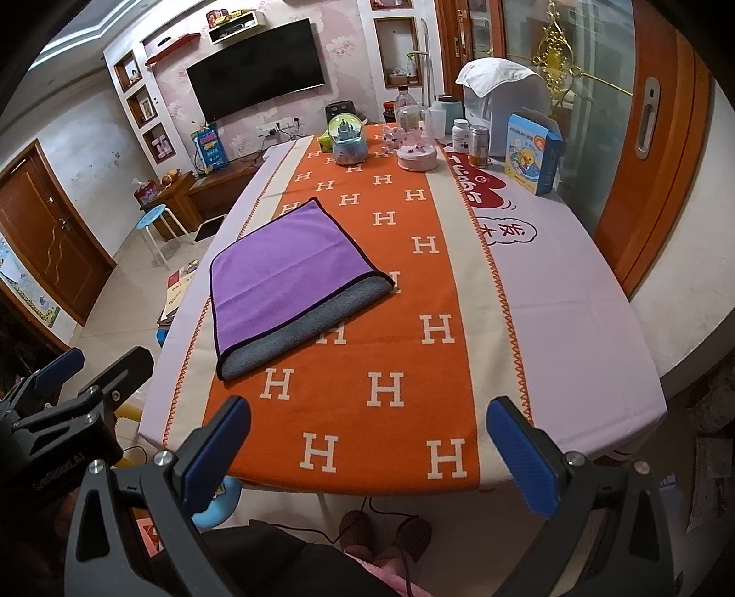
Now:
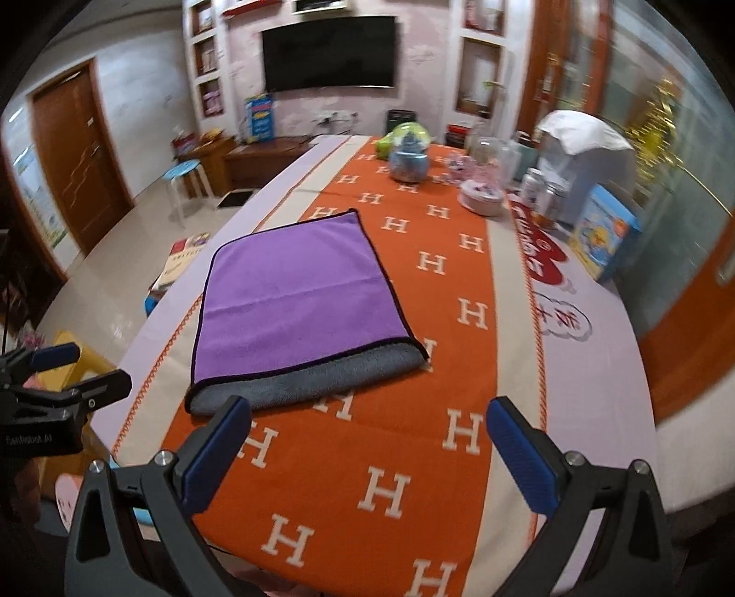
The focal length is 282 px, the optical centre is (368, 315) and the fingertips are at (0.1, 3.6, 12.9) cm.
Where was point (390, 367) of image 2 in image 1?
[366, 297]
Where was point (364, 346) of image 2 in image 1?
[342, 287]
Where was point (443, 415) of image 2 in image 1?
[417, 321]
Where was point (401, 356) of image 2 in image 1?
[372, 287]
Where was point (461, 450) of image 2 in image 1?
[438, 342]
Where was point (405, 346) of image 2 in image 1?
[373, 278]
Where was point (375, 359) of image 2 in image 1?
[353, 294]
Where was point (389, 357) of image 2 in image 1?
[363, 289]
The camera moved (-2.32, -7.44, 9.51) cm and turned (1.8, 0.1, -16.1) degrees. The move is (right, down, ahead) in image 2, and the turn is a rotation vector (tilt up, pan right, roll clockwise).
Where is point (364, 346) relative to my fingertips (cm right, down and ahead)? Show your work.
Match in image 1: (342, 287)
Lens distortion: small
Without the rotation = (342, 287) rotated by (-1.8, -0.1, 16.1) degrees = (349, 290)
Parallax in y = 290 - 346 = -56 px
Pixels from centre = 290 - 315 = -25 px
Depth = (focal length × move down - pixels from centre × move ahead) / parallax = (282 × (-7.44) - (-25) × 9.51) / (-56) = (-2098.08 - (-237.75)) / (-56) = -1860.33 / (-56) = 33.2 cm
Right of the camera = (x - centre x) × depth / focal length = (364 - 368) × 33.2 / 282 = -0.5 cm
Down from the camera = (y - centre y) × depth / focal length = (346 - 315) × 33.2 / 282 = 3.6 cm
From the fingertips = (right, down, depth) - fingertips = (-0.5, 3.6, 33.2) - (0.1, 3.6, 12.9) = (-0.6, 0.0, 20.3) cm
Is that point where the fingertips would close? no
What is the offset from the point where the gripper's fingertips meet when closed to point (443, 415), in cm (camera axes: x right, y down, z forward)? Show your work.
Match in image 1: (417, 321)
Lens distortion: too large to triangulate
Depth by eye ≈ 29.6 cm
Right of the camera ≈ 8.4 cm
Down from the camera ≈ 11.2 cm
From the fingertips = (right, down, depth) - fingertips = (8.4, 11.2, 29.6) - (0.1, 3.6, 12.9) = (8.3, 7.6, 16.7) cm
Is that point where the fingertips would close? no
